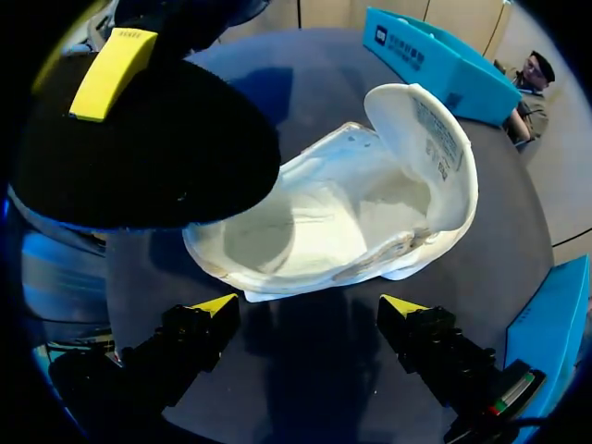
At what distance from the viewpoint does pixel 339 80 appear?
0.294m

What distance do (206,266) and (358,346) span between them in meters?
0.167

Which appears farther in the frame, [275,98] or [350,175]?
[275,98]

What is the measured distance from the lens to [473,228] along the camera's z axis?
204 millimetres

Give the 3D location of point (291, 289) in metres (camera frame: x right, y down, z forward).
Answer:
(-0.010, 0.036, 0.110)

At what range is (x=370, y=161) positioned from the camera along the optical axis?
134 millimetres

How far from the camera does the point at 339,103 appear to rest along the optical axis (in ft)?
0.886

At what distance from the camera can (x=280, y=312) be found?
183 millimetres

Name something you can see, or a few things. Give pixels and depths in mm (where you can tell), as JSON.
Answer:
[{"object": "insole", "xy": [139, 148]}, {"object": "shoe", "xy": [351, 217], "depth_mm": 172}]

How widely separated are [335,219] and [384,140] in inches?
3.26

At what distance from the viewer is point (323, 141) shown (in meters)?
0.114

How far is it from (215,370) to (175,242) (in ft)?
0.540

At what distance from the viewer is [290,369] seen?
16.4cm

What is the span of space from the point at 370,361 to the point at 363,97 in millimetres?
388

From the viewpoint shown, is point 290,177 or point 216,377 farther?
point 216,377

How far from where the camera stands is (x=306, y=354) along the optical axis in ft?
0.555

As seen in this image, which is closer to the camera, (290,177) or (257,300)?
(290,177)

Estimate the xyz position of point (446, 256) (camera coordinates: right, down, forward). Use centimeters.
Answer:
(16.9, 3.6, 19.5)
